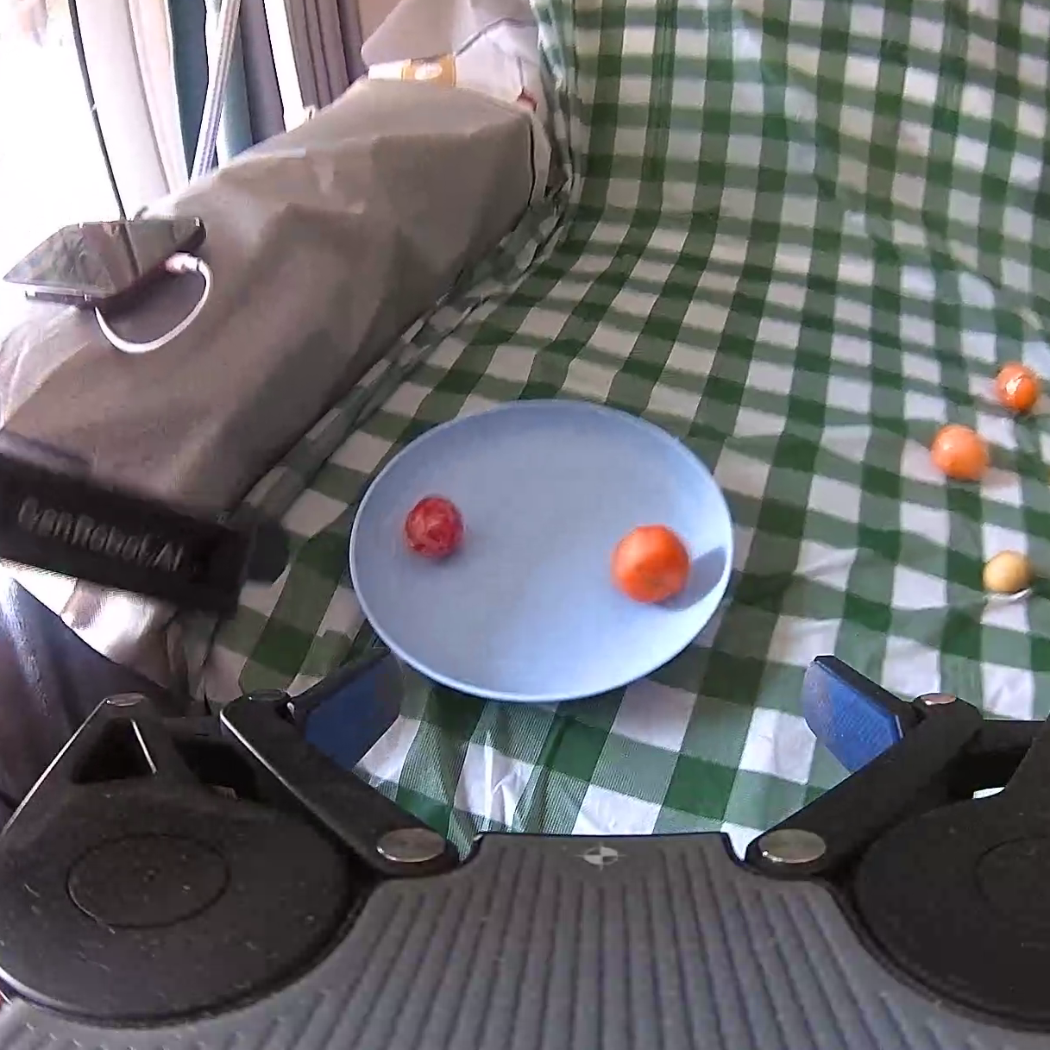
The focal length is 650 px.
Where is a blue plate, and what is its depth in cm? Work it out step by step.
Position in the image: (525, 615)
Edges: (350, 550), (732, 550)
Size in the image = 732 - 350 = 382 px
True size: about 19.6 cm
Depth = focal length * true size / size in the image = 650 * 19.6 / 382 = 33.4 cm
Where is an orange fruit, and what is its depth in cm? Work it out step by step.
Position in the image: (650, 565)
Edges: (612, 563), (689, 563)
Size in the image = 689 - 612 = 77 px
True size: about 3.8 cm
Depth = focal length * true size / size in the image = 650 * 3.8 / 77 = 32.1 cm
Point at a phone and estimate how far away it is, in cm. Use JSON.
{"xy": [84, 265], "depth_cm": 26.0}
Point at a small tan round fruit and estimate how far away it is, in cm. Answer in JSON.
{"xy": [1009, 569], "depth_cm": 32.5}
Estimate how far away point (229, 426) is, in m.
0.29
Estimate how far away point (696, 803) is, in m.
0.26
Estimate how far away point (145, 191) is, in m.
0.80
